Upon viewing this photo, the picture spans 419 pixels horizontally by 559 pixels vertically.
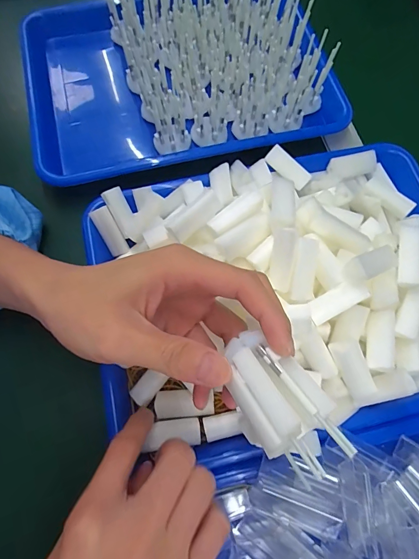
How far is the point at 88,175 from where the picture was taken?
344 mm

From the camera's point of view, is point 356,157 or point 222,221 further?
point 356,157

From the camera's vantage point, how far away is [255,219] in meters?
0.273

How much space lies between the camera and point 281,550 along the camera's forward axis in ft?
0.815

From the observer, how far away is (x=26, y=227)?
0.312 metres

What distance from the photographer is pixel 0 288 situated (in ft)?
0.784

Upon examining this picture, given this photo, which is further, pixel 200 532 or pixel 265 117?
pixel 265 117

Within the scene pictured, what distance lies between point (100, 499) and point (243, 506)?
0.117m

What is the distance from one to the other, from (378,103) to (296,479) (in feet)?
3.502

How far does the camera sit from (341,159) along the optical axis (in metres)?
0.342

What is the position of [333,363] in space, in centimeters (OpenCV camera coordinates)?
(9.0, 6.1, 25.9)

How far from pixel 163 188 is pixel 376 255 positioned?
0.195m

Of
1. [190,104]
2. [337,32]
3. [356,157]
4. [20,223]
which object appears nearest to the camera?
[20,223]

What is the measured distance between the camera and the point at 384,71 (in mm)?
931

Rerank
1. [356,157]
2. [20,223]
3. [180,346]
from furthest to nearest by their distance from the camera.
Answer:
[356,157], [20,223], [180,346]

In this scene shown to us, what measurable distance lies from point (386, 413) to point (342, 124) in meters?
0.284

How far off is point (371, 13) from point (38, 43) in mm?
774

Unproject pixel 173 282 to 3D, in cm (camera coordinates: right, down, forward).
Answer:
(-2.0, 0.1, 19.7)

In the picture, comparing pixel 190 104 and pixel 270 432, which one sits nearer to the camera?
pixel 270 432

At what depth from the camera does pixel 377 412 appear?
27.5 centimetres

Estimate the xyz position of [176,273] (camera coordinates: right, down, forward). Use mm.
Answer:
(-18, -3, 192)

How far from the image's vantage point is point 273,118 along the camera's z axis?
382 mm

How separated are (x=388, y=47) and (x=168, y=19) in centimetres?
72.9
